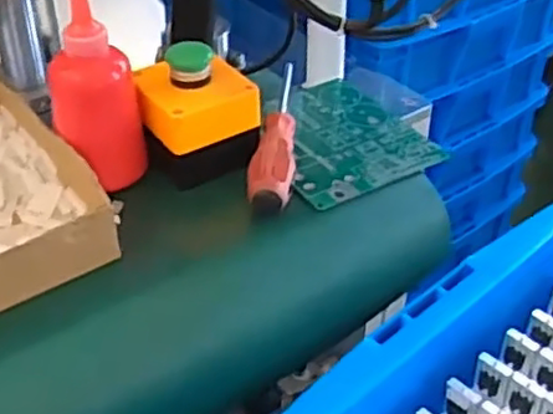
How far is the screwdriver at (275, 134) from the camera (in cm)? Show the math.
Opposite edges: (286, 64), (274, 214)
True size parallel to the image plane ≈ 11.5 cm
Size in pixels = √((286 − 274)² + (214 − 64)²) = 150 px
Focal length ≈ 800 px
Depth = focal length × true size ÷ size in pixels = 800 × 11.5 ÷ 150 = 61.3 cm
